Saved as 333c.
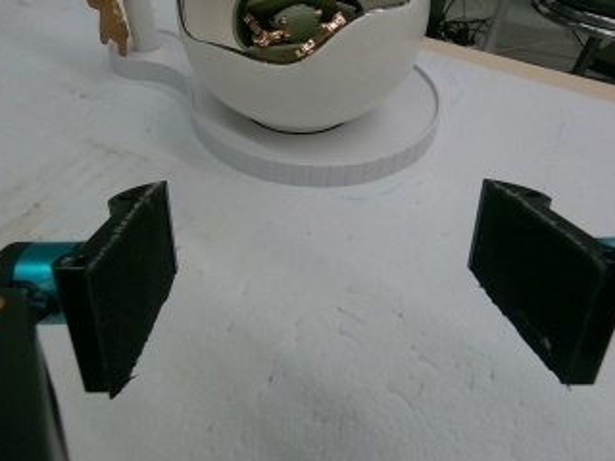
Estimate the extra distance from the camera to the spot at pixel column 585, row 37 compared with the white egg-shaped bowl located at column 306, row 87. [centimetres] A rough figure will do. It's 165 centimeters deeper.
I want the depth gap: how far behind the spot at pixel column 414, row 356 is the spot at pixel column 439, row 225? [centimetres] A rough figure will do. The spot at pixel column 439, row 225 is 5 centimeters farther back.
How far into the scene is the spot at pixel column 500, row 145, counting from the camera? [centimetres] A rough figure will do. Roughly 27 centimeters.
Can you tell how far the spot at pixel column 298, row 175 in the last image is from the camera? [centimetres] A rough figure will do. Around 23 centimeters.
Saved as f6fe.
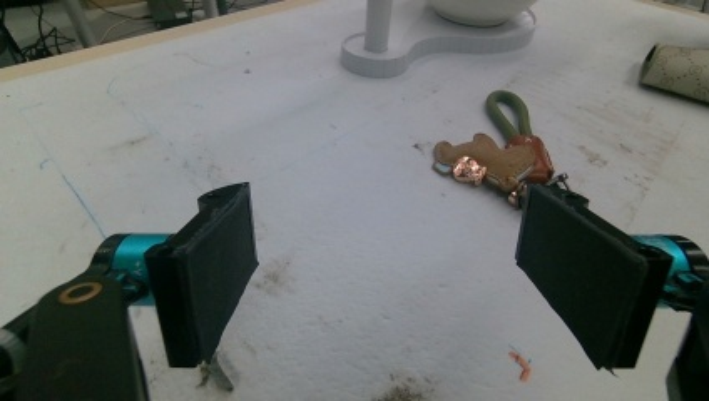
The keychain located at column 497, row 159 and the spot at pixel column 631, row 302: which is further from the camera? Looks like the keychain located at column 497, row 159.
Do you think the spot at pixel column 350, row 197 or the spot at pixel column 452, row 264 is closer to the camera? The spot at pixel column 452, row 264.
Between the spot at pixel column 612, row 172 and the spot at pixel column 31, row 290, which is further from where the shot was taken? The spot at pixel column 612, row 172 is more distant.
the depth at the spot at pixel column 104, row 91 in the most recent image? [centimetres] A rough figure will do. The depth is 26 centimeters.
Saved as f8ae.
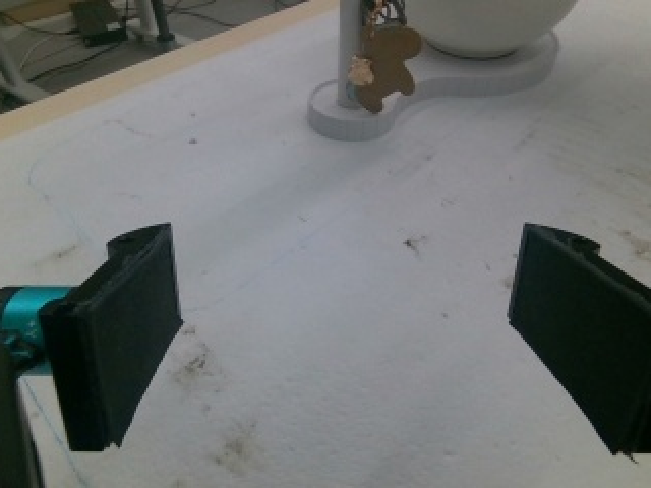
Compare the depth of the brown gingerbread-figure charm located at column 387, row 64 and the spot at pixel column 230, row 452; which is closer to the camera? The spot at pixel column 230, row 452, I think.
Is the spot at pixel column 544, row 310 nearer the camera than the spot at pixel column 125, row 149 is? Yep.
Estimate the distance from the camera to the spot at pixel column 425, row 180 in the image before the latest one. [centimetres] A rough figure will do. Maybe 21 centimeters.
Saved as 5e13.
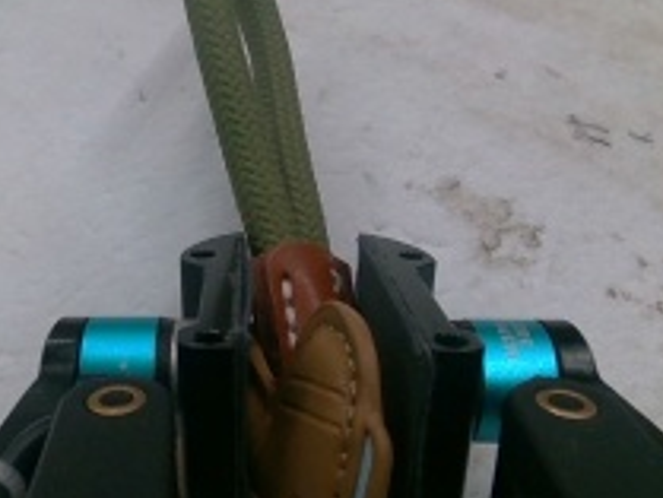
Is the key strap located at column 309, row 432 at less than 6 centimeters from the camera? Nope.
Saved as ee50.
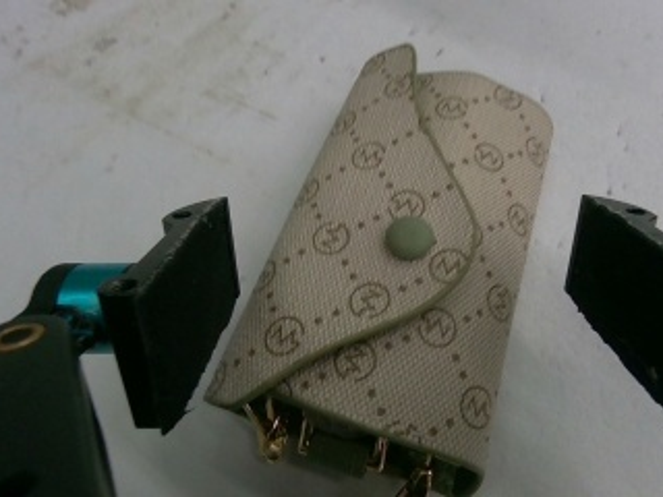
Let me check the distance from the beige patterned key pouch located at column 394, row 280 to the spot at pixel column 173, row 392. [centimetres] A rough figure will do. Roughly 5 centimeters in a straight line.
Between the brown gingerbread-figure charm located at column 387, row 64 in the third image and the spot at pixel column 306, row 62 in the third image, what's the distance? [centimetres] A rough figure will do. Best guess: 14 centimeters.
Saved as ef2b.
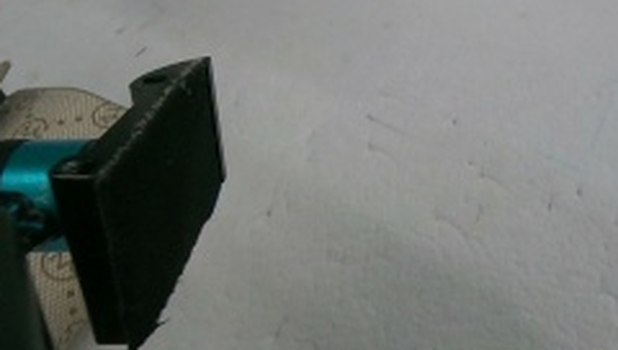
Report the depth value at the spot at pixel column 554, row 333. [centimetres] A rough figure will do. The spot at pixel column 554, row 333 sits about 13 centimeters away.
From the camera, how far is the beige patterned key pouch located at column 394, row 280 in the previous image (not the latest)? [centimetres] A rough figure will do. Maybe 9 centimeters.
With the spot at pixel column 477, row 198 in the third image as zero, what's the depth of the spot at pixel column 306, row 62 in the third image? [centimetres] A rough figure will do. Depth difference is 11 centimeters.
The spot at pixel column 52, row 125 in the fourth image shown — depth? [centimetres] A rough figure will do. Maybe 14 centimeters.
